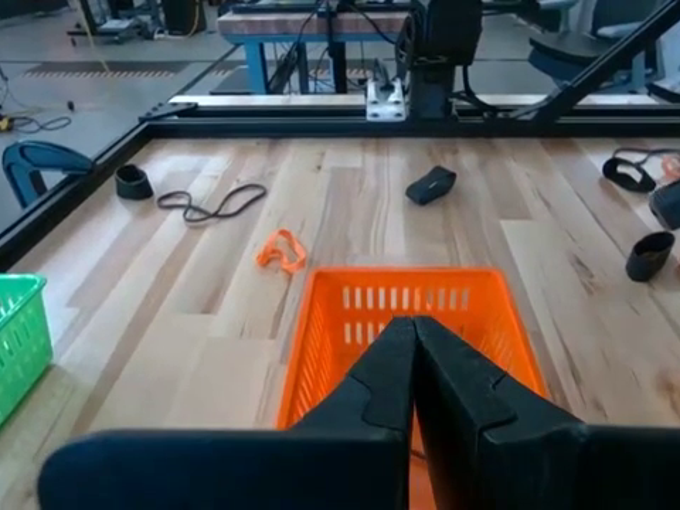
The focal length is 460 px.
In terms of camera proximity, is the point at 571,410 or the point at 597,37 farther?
the point at 597,37

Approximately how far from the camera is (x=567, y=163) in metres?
0.501

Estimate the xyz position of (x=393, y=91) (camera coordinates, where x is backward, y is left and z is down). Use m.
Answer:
(-0.659, -0.078, -0.236)

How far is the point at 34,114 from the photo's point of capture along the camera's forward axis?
3452 mm

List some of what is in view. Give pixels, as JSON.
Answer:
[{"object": "orange basket", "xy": [401, 305]}]

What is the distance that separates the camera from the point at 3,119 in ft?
11.134

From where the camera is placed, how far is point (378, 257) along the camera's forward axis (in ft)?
1.231

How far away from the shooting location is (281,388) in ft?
0.890

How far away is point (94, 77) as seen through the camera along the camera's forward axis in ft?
13.727

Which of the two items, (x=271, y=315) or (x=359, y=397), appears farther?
(x=271, y=315)

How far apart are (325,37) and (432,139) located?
3.612 ft

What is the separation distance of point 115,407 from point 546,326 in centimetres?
27.0

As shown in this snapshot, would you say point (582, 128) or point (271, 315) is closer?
point (271, 315)

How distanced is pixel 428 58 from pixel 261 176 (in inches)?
9.31

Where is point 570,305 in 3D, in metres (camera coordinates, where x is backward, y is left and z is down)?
(-0.313, -0.164, 0.036)

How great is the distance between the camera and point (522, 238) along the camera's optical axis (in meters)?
0.385

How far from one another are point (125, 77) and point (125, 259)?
442.7 cm

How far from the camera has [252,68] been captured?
158.4 centimetres
